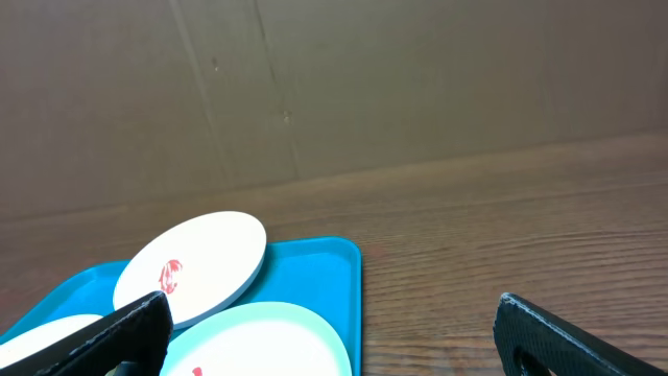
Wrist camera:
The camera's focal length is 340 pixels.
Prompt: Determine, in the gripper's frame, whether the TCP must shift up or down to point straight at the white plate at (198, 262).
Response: You'd move down.

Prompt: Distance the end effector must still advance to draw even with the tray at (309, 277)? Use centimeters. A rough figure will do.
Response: Roughly 24 centimeters ahead of the tips.

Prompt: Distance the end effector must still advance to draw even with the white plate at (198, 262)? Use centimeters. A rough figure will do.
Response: Roughly 29 centimeters ahead of the tips.

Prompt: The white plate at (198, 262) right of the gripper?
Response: No

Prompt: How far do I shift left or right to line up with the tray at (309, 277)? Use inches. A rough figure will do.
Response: Best guess: 1 inch to the left.

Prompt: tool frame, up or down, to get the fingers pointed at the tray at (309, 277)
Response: Shift down.

